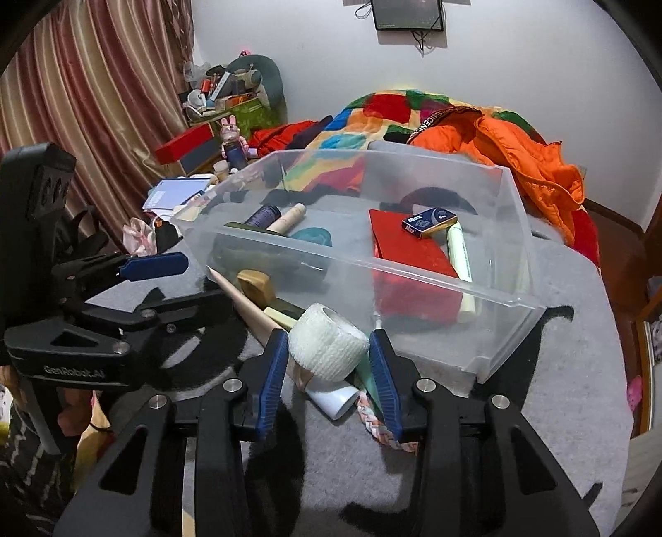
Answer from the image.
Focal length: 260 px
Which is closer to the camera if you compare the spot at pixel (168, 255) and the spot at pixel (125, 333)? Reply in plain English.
The spot at pixel (125, 333), it seems.
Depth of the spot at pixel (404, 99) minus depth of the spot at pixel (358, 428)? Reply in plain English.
I'd say 0.542 metres.
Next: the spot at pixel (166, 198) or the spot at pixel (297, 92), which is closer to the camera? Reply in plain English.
The spot at pixel (166, 198).
